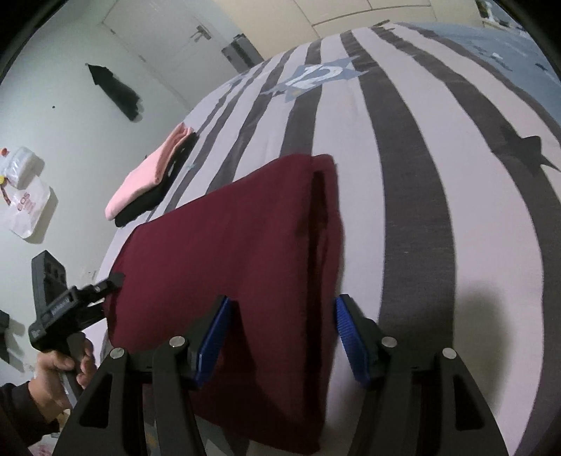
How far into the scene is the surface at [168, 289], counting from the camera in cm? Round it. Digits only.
17

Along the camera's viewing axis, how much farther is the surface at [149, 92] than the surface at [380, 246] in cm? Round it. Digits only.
141

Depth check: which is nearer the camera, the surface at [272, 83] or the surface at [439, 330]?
surface at [439, 330]

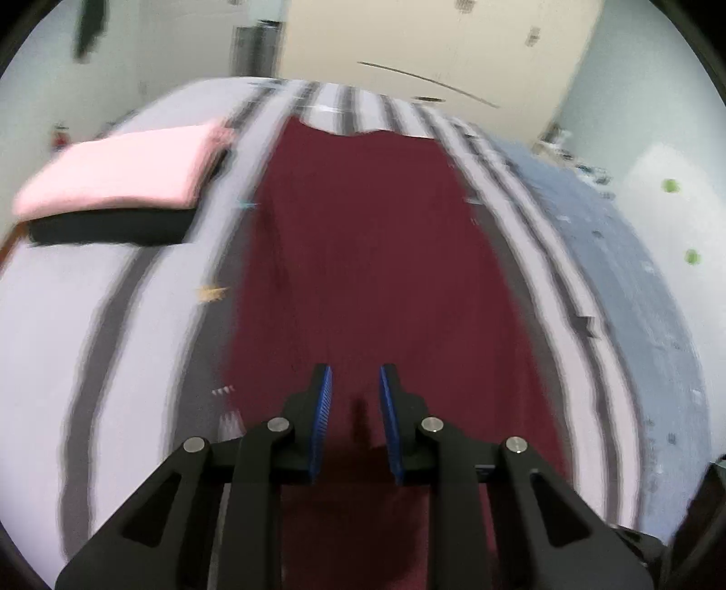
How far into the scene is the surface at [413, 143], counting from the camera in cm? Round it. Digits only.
36

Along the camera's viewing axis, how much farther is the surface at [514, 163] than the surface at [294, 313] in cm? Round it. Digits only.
36

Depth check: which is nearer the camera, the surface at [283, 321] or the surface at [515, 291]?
surface at [283, 321]

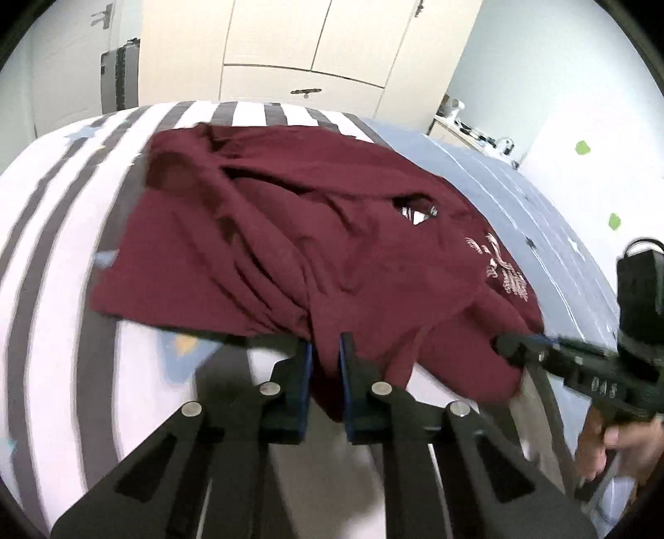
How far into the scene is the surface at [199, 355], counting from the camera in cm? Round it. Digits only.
15

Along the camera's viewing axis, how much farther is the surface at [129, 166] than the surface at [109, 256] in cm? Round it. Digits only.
7

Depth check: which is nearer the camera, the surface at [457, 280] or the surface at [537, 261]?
surface at [457, 280]

